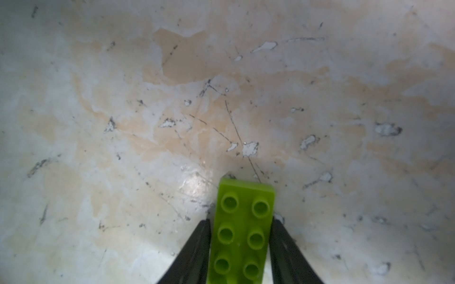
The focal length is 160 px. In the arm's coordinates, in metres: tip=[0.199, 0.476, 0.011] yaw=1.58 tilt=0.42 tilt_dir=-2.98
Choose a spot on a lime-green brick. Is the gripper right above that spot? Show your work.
Lime-green brick: at (244, 215)
Spot straight below the gripper: (234, 229)
Offset right in the image ≈ 0.005 m
Offset up in the image ≈ 0.014 m
Image right, in the arm's axes = (cos(yaw), sin(yaw)) = (cos(1.58), sin(1.58)) = (-0.009, 1.000)
Image up, in the arm's axes = (-sin(yaw), cos(yaw)) = (-1.000, -0.009)
Move = offset right × image right + offset up × image up = 0.005 × (-0.009, 1.000) + 0.014 × (-1.000, -0.009) = (-0.014, 0.005) m
Goal = tip + move = (0.199, 0.476) + (-0.014, 0.005) = (0.185, 0.481) m
Distance to move = √((-0.014)² + 0.005²) = 0.015 m
Lined up (within 0.02 m)? 0.015 < 0.02, so yes
